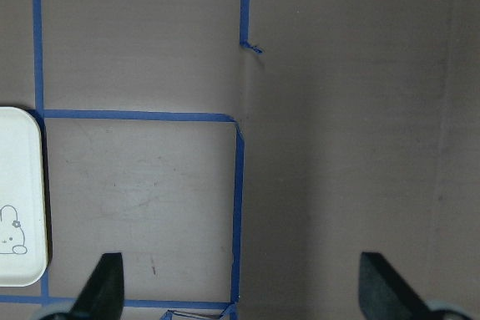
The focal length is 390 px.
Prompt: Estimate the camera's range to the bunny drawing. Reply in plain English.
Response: Relative to the camera, the bunny drawing sits at a depth of 0.479 m.

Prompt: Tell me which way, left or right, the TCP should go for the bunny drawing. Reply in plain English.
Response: In this image, the bunny drawing sits on the gripper's left.

